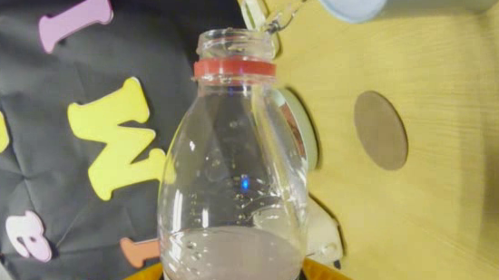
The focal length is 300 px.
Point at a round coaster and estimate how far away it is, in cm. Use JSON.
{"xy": [382, 134], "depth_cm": 34.6}
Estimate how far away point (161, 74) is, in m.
0.827
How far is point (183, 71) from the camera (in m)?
0.819
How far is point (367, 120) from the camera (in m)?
0.371
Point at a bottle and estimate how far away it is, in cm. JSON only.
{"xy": [232, 193], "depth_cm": 9.8}
